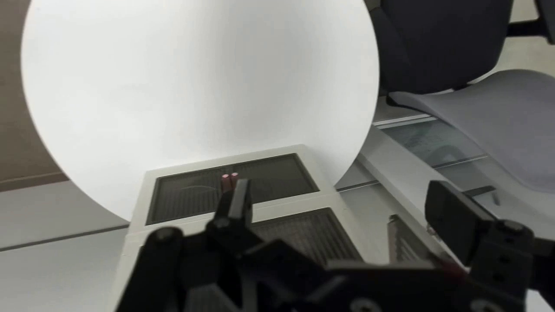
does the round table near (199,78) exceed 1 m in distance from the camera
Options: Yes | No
No
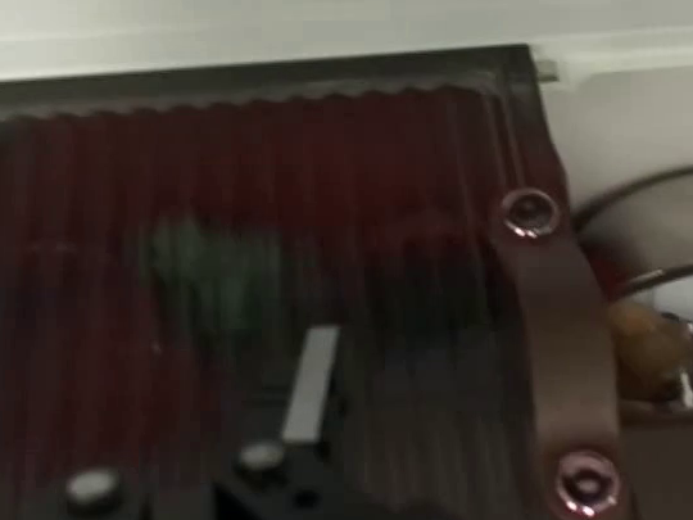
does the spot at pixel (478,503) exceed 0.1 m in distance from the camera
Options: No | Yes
Yes
